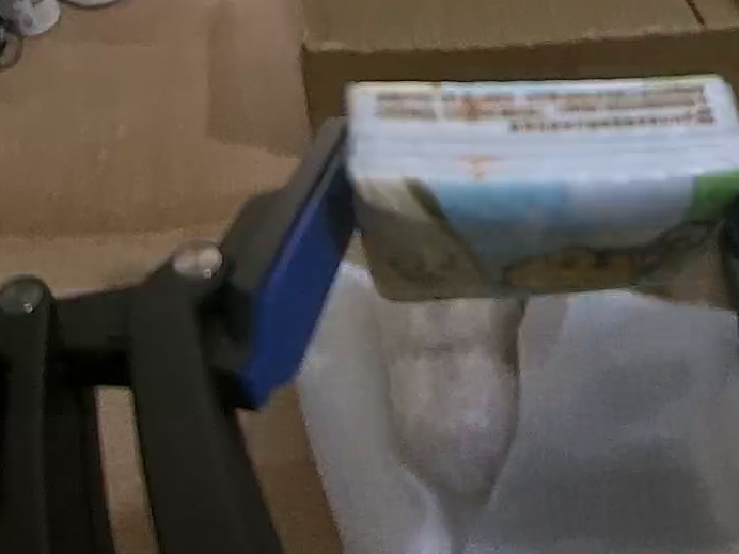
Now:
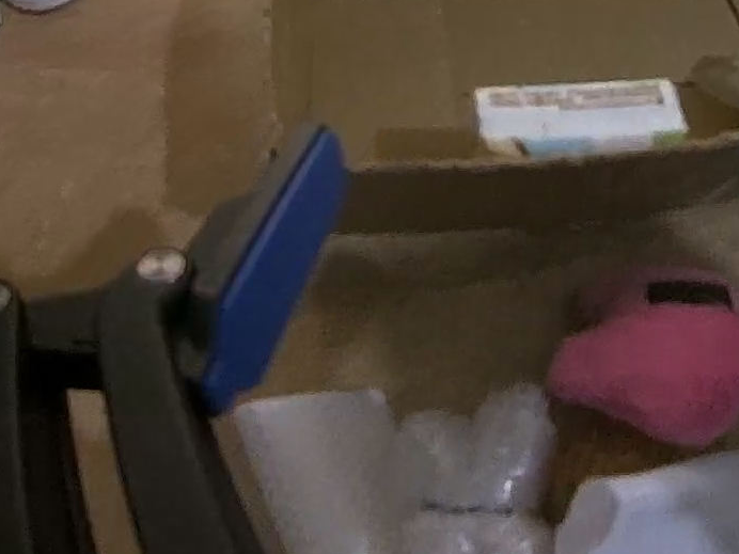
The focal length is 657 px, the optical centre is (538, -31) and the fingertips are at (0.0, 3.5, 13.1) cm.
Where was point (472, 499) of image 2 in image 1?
[449, 338]
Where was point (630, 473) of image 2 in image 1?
[588, 291]
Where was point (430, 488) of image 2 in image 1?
[410, 333]
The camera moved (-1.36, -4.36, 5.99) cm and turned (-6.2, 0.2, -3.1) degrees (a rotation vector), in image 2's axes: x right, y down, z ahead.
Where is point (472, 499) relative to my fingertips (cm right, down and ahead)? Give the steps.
Same point in image 1: (449, 338)
Lens distortion: too large to triangulate
Depth ≈ 11.3 cm
Right of the camera ≈ -1.5 cm
Down from the camera ≈ 12.1 cm
Offset = (right, down, depth) - fingertips = (-1.5, 12.1, 11.3) - (0.0, 3.5, 13.1) = (-1.5, 8.6, -1.8) cm
Would the fingertips close on that exact spot? no
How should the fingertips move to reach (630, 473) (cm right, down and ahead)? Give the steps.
Same point in image 1: (588, 291)
Lens distortion: too large to triangulate
Depth ≈ 12.6 cm
Right of the camera ≈ 2.3 cm
Down from the camera ≈ 12.5 cm
Offset = (right, down, depth) - fingertips = (2.3, 12.5, 12.6) - (0.0, 3.5, 13.1) = (2.3, 9.0, -0.5) cm
Would the fingertips close on that exact spot? no
